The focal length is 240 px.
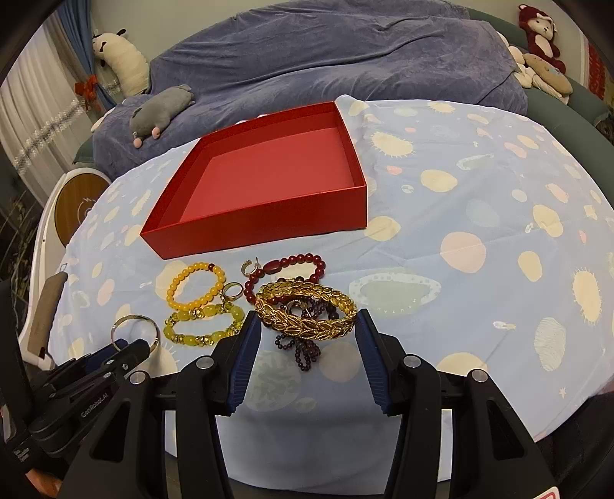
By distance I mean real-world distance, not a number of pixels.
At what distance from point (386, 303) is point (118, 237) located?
43.3 cm

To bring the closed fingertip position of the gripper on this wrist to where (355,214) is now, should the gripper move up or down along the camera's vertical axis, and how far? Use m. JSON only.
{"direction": "up", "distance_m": 0.075}

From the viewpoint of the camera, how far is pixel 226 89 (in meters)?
1.027

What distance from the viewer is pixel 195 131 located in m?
0.835

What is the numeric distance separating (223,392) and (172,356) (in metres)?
0.158

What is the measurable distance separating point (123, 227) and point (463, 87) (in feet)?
3.921

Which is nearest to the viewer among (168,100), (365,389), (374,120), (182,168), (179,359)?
(365,389)

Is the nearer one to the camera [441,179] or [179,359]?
[179,359]

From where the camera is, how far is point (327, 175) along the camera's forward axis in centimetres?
27.4

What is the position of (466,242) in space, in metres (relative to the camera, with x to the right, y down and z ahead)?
(0.146, -0.014, 0.184)

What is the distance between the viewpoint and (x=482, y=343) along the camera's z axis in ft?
0.434

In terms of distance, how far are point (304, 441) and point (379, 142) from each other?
0.342 m

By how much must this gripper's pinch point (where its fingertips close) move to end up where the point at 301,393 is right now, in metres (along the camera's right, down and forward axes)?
(-0.006, 0.057, 0.017)

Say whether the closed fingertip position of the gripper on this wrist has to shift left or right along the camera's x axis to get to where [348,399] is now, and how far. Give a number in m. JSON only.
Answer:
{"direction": "right", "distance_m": 0.025}

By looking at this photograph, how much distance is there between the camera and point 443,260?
180mm

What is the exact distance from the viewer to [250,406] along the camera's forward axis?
14.6 centimetres

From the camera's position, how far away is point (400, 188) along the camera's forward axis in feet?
0.785

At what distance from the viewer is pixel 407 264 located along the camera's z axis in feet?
0.612

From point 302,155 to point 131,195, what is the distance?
1.330ft

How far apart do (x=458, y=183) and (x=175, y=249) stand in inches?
13.04

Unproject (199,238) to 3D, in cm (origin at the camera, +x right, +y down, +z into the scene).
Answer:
(-11.1, -2.0, 22.5)

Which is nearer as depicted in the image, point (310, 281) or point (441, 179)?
point (310, 281)

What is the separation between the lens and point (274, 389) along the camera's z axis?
0.496 ft

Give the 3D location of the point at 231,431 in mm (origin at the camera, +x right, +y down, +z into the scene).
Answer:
(-57, 128, 135)

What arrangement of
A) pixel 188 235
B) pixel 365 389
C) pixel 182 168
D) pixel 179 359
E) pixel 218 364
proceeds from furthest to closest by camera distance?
pixel 182 168 → pixel 188 235 → pixel 179 359 → pixel 365 389 → pixel 218 364

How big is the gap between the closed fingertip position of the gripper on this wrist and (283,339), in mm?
54

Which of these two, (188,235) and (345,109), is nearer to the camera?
(188,235)
